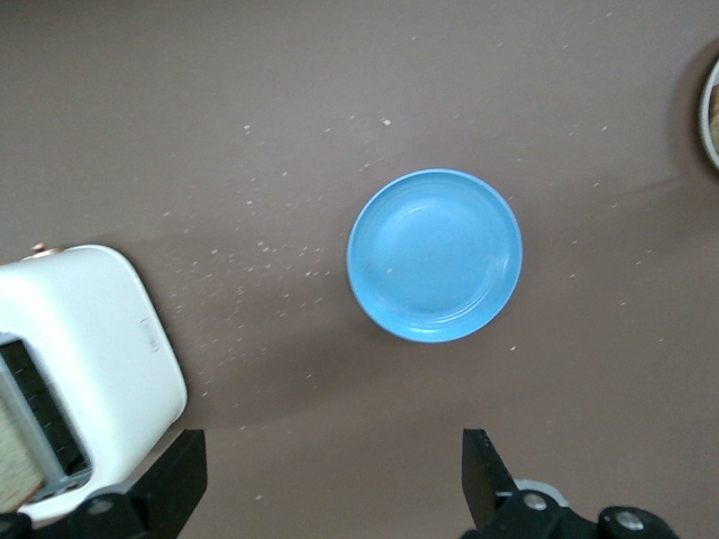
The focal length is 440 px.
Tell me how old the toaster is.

Can't tell from the photo.

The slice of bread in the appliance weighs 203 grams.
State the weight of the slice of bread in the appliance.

The slice of bread weighs 203 grams.

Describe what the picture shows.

An empty blue plate sits on a brownish-grey surface scattered with crumbs, with a white toaster holding bread at the left, part of another dish at the right edge, and black gripper fingers at the bottom.

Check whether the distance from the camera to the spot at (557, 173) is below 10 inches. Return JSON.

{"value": false}

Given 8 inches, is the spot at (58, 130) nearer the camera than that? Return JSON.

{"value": false}

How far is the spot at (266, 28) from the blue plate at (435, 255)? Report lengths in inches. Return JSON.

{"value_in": 12.1}

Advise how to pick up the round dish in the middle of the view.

Grip it by its raised rim and keep it level as you lift.

